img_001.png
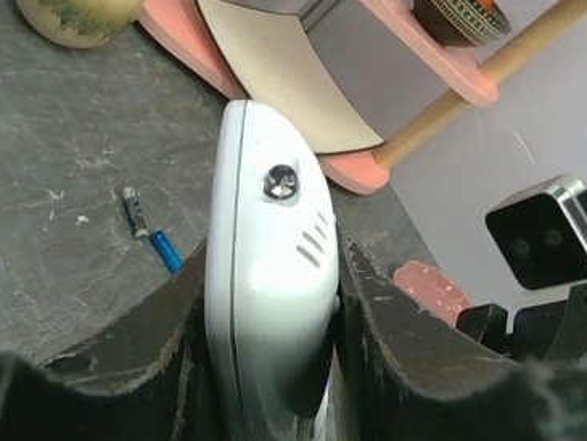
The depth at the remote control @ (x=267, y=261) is 4 inches.
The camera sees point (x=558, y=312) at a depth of 10 inches.
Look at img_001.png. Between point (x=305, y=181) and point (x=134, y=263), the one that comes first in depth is point (x=305, y=181).
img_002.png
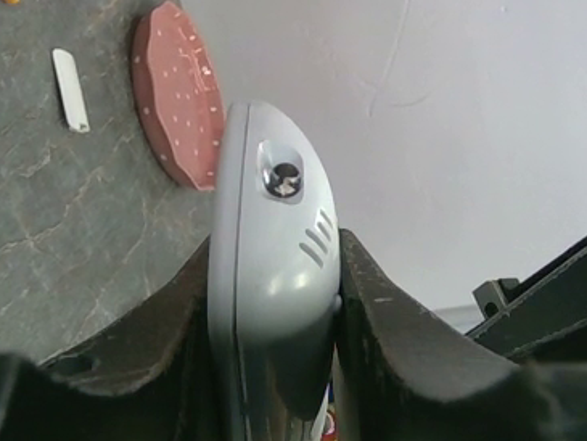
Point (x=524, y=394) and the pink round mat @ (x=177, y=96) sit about 25 inches from each other.
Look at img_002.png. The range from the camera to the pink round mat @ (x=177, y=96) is 25 inches.
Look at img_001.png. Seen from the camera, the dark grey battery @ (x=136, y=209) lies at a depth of 18 inches.
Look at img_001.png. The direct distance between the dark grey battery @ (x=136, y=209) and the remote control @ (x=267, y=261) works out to 15 inches.
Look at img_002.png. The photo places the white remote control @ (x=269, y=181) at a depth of 4 inches.
